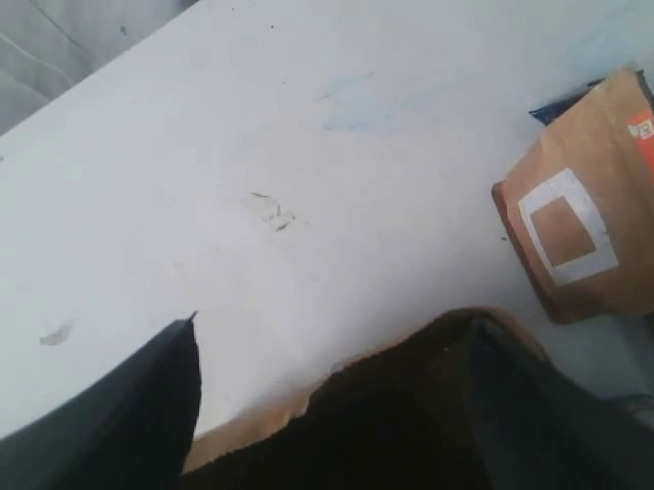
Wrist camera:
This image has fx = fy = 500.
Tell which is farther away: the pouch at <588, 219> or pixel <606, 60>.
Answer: pixel <606, 60>
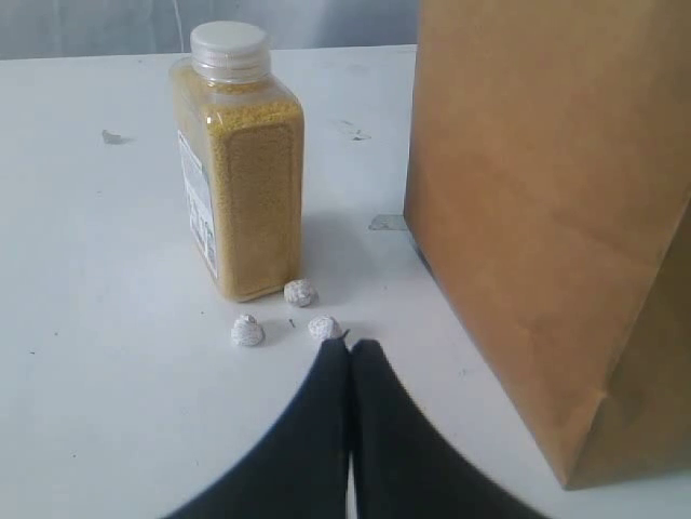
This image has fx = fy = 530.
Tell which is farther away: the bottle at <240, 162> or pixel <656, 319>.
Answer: bottle at <240, 162>
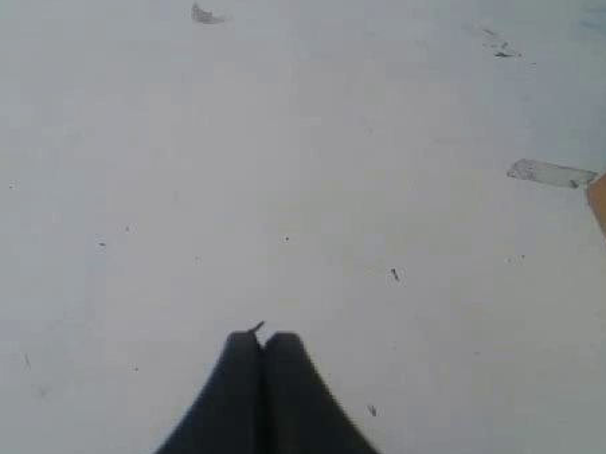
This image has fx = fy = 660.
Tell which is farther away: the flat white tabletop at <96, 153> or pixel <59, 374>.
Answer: flat white tabletop at <96, 153>
